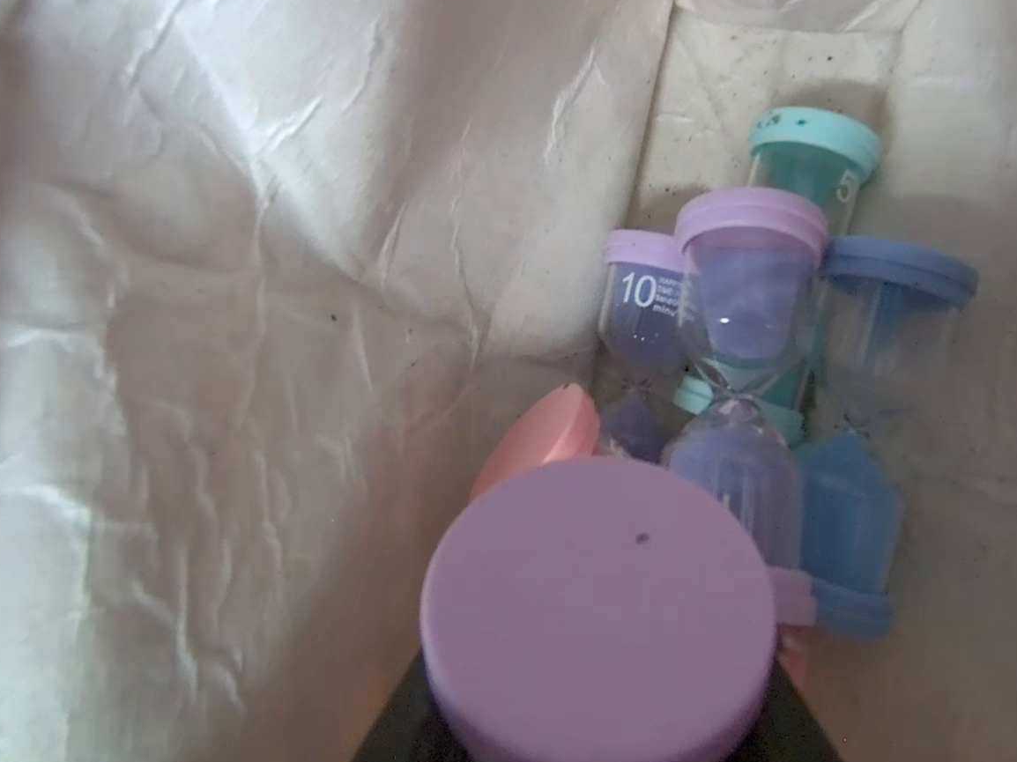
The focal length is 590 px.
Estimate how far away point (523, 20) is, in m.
0.146
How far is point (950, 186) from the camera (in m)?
0.186
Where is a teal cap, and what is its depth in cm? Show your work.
Location: (813, 128)
Opposite edges: (753, 124), (880, 153)
Apparent span = √((880 − 753)² + (153 − 124)²) = 130 px
True span ≈ 4.0 cm
Distance from the camera = focal length × true span / apparent span = 590 × 4.0 / 130 = 18.2 cm
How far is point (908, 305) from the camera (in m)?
0.180
